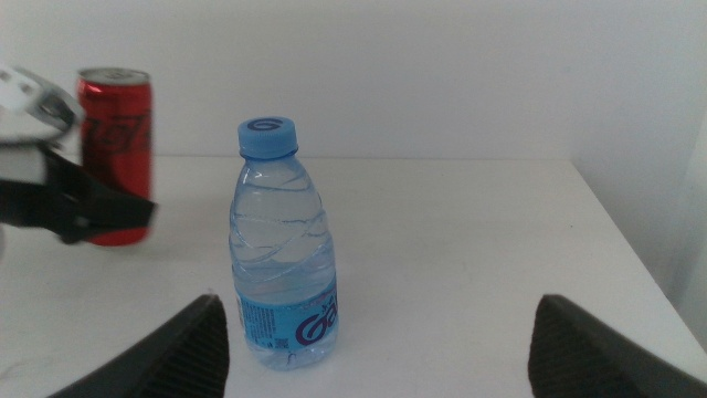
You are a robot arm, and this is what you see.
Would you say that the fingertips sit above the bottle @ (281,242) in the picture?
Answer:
No.
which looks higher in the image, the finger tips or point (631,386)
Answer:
The finger tips are higher in the image.
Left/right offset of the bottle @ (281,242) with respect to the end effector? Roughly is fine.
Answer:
Estimate: 5 centimetres left.
